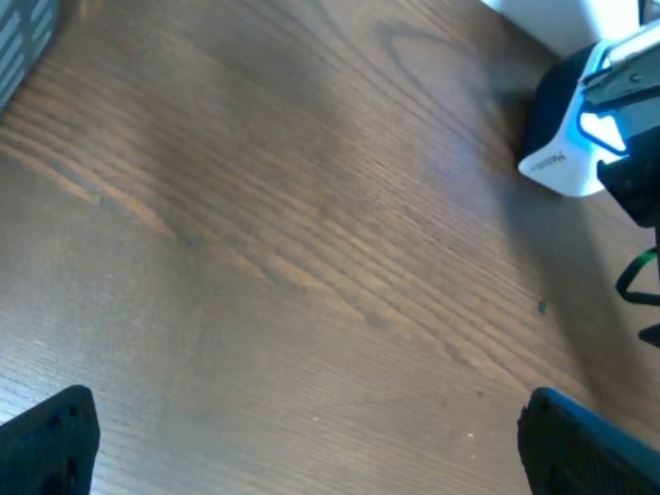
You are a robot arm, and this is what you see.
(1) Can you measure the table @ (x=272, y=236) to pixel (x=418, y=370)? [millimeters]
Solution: 166 millimeters
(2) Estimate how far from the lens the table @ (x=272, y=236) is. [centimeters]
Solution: 38.9 centimeters
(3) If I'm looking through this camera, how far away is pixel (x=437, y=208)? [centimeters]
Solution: 45.8 centimeters
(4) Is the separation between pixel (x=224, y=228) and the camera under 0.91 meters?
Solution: yes
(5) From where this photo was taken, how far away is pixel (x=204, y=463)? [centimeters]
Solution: 34.6 centimeters
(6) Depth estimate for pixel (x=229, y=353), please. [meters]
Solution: 0.363 meters
